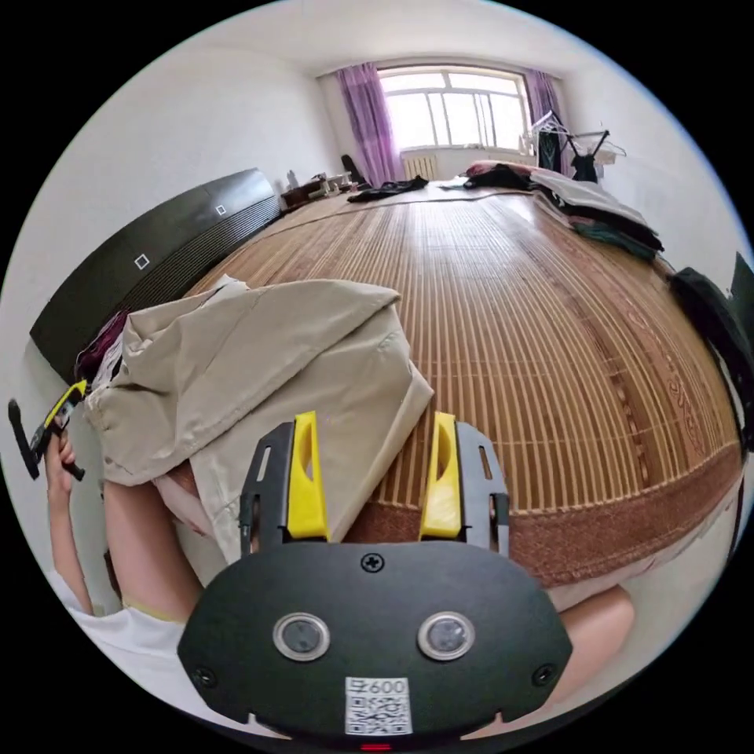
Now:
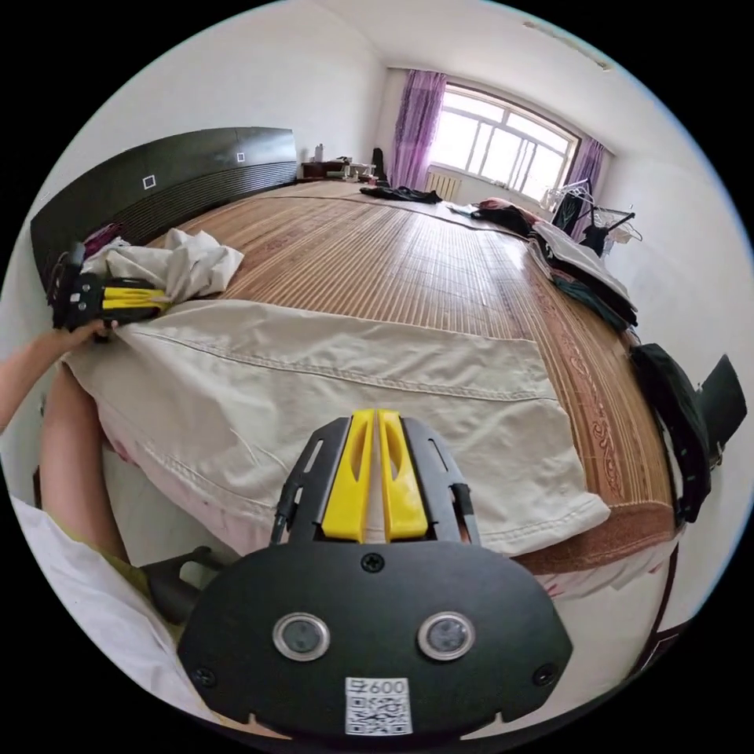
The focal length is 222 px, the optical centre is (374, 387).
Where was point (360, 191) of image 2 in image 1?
[348, 201]
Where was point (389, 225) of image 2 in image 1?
[393, 224]
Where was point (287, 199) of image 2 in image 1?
[282, 233]
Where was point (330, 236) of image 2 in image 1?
[340, 256]
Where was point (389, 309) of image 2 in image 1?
[433, 317]
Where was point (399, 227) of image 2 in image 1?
[403, 223]
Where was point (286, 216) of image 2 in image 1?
[288, 250]
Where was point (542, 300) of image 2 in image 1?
[575, 255]
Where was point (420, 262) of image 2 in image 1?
[441, 253]
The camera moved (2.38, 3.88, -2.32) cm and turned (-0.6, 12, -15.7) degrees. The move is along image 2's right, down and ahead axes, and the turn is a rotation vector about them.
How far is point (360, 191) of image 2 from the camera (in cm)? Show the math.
Same point in image 1: (348, 201)
Lens distortion: too large to triangulate
Estimated depth ~ 116.5 cm
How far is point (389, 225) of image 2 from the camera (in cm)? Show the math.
Same point in image 1: (393, 224)
Lens distortion: too large to triangulate
Estimated depth ~ 68.5 cm
